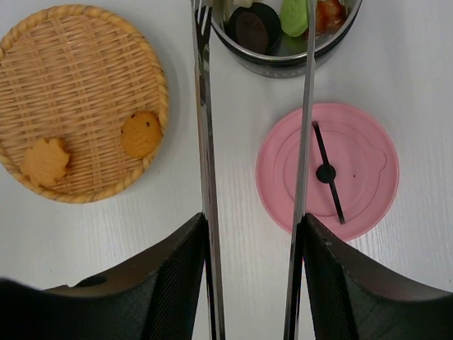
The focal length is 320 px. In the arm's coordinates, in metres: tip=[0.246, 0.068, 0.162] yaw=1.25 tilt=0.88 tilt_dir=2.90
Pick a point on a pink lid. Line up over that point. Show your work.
Pink lid: pixel (360, 149)
Spot straight below the gripper: (269, 196)
Error right in the picture ~ 0.077 m
Error up in the picture ~ 0.040 m
Picture right, in the arm's axes = (cos(yaw), sin(yaw)) = (cos(1.25), sin(1.25)) = (0.315, 0.949)
Picture up, in the arm's axes = (-sin(yaw), cos(yaw)) = (-0.949, 0.315)
Move = error right * picture right + error up * picture up = 0.077 * (0.315, 0.949) + 0.040 * (-0.949, 0.315) = (-0.014, 0.086) m
Goal = tip + move = (0.246, 0.068) + (-0.014, 0.086) = (0.232, 0.154) m
Length of the move = sqrt((-0.014)**2 + 0.086**2) = 0.087 m
Lined up already (within 0.02 m)? 0.087 >= 0.02, so no
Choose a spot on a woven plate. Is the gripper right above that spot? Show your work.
Woven plate: pixel (78, 69)
Spot straight below the gripper: (269, 196)
Error right in the picture ~ -0.180 m
Error up in the picture ~ 0.115 m
Picture right, in the arm's axes = (cos(yaw), sin(yaw)) = (cos(1.25), sin(1.25)) = (0.315, 0.949)
Picture up, in the arm's axes = (-sin(yaw), cos(yaw)) = (-0.949, 0.315)
Move = error right * picture right + error up * picture up = -0.180 * (0.315, 0.949) + 0.115 * (-0.949, 0.315) = (-0.166, -0.135) m
Goal = tip + move = (0.246, 0.068) + (-0.166, -0.135) = (0.080, -0.067) m
Length of the move = sqrt((-0.166)**2 + (-0.135)**2) = 0.214 m
Lined up (within 0.02 m)? 0.214 >= 0.02, so no
